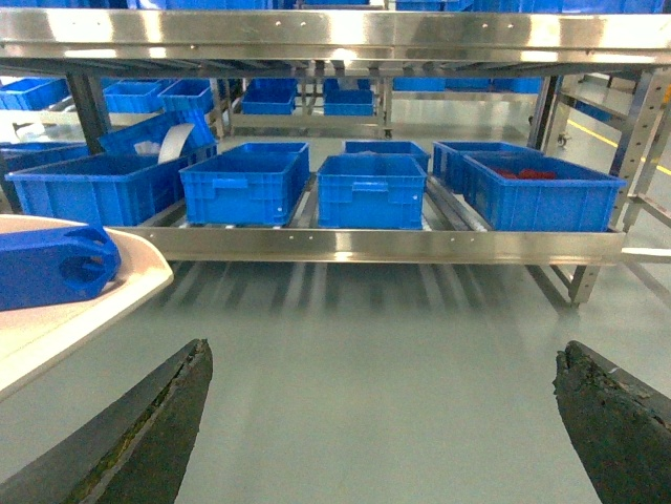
1. Now find how far the point at (202,231) is from the higher steel rail near (316,25). [inches] A rough figure will do. Don't use digits.
twenty-four inches
2. closest to cam between the point at (202,231) and the higher steel rail near (316,25)?
the higher steel rail near (316,25)
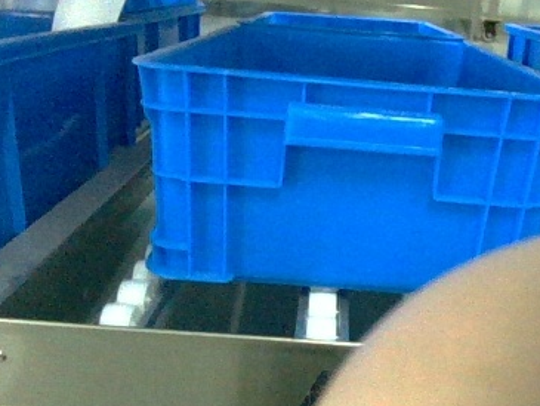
3. Now find how far the rail near (70,366) is from the point at (212,77). [inches] A rough figure will do. Don't use digits.
eight inches
4. closest to cam between the point at (9,172) and the rail near (70,366)?
the rail near (70,366)
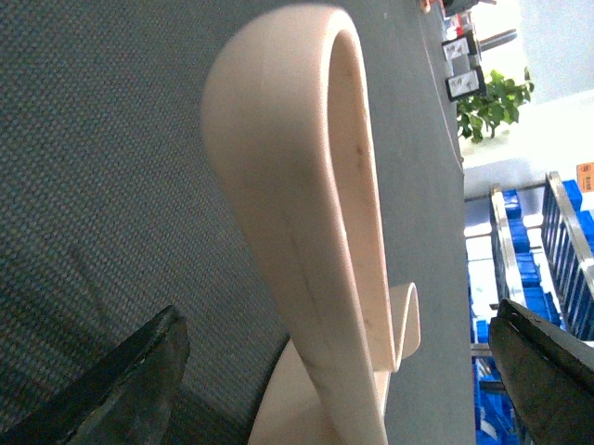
5. Now find how far the point at (548,362) is from the point at (355,311). [inches] A rough figure will do. Don't use digits.
two inches
6. closest to cam between the handle near (316,232) and the point at (241,327)?
the handle near (316,232)
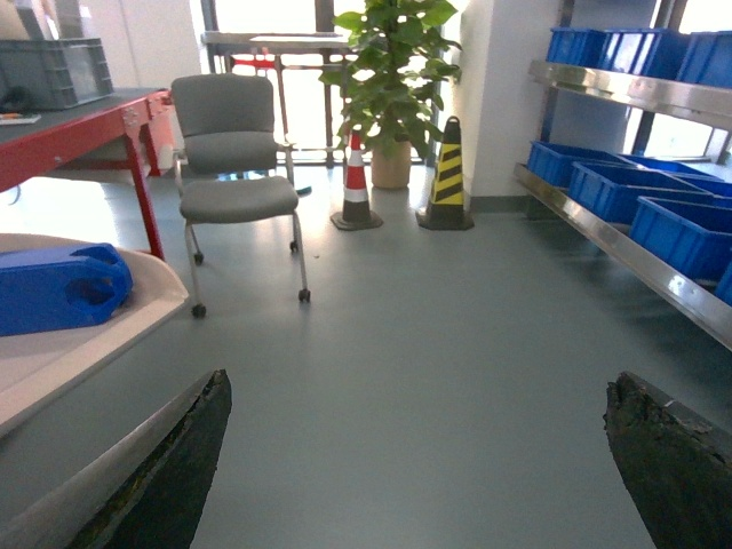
7. Now find how far the tray near (70,349) is from the point at (666,203). [inches] A rough figure will do. Don't use digits.
seventy-nine inches
8. closest to cam between the tray near (70,349) and the point at (112,503)?
the point at (112,503)
